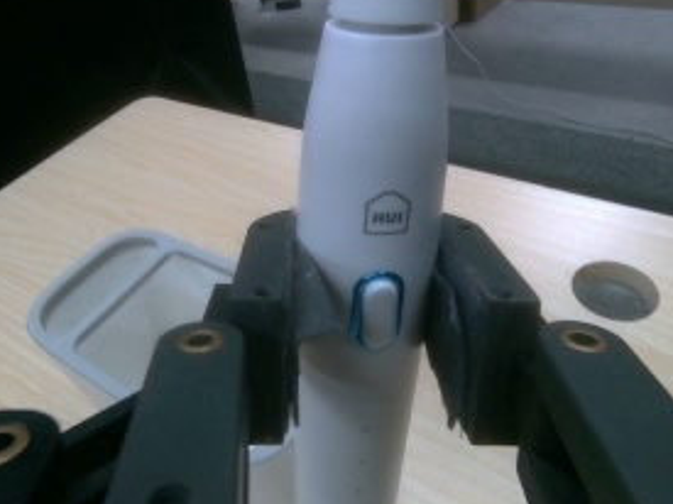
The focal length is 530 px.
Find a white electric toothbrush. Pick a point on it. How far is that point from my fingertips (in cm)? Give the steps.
Where the fingertips would meet: pixel (351, 248), depth: about 11.2 cm
White electric toothbrush: pixel (373, 162), depth: about 8.1 cm
Forward = object depth - fingertip depth = 8.1 - 11.2 = -3.1 cm
Right of the fingertips: about 0.1 cm
Down from the fingertips: about -1.5 cm
Total distance = sqrt(forward^2 + right^2 + down^2) = sqrt((-3.1)^2 + 0.1^2 + (-1.5)^2) = 3.4 cm
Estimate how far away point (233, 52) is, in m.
1.47
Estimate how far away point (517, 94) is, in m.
1.69
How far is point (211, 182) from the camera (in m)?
0.50
